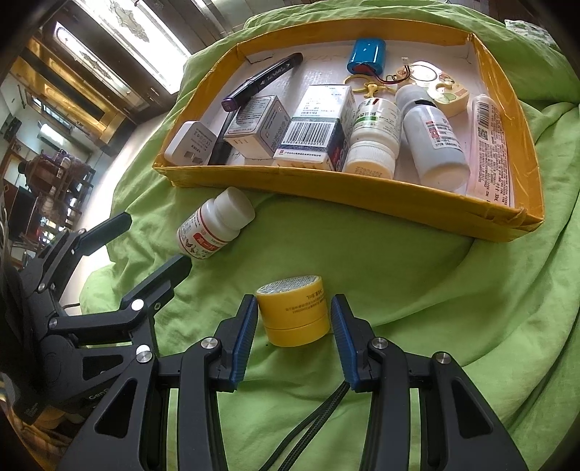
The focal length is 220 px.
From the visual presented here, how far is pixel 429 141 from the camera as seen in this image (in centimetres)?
9.7

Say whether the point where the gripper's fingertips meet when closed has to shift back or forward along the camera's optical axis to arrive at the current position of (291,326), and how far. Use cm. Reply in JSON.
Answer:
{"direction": "back", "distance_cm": 2.0}

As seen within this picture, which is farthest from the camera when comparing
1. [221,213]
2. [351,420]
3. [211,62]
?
[211,62]

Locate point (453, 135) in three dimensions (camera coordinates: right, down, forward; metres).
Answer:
(0.094, -0.064, 0.093)

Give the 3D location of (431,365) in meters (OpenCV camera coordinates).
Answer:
(0.054, 0.047, 0.064)

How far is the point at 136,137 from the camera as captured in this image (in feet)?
5.429

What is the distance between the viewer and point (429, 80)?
11.8 centimetres

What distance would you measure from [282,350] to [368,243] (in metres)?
0.089

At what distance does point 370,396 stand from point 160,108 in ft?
7.450

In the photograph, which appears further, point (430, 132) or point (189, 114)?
point (189, 114)

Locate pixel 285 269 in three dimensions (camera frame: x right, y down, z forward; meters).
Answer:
(-0.004, 0.016, 0.147)

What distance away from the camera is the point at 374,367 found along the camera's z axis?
0.225 ft

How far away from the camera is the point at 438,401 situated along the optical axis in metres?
0.047

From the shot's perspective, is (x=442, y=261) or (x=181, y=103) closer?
(x=442, y=261)

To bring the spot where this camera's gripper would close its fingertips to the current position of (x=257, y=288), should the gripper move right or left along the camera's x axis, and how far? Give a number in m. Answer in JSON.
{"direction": "left", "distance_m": 0.026}

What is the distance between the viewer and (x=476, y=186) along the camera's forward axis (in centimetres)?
10.3

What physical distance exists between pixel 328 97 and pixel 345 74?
3.46 inches

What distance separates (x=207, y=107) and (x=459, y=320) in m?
0.315

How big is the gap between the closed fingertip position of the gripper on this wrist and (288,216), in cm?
6.3

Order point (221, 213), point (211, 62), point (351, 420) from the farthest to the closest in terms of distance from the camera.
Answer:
point (211, 62) > point (221, 213) > point (351, 420)

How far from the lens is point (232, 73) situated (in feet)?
0.746

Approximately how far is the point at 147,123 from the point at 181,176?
231.8 centimetres

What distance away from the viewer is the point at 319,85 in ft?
0.436

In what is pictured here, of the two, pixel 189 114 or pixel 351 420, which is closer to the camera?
pixel 351 420

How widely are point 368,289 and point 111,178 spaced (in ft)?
8.255

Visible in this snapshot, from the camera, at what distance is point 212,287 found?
16.9cm

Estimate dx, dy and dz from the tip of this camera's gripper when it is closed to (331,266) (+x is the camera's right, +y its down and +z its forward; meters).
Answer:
(0.023, -0.023, 0.008)
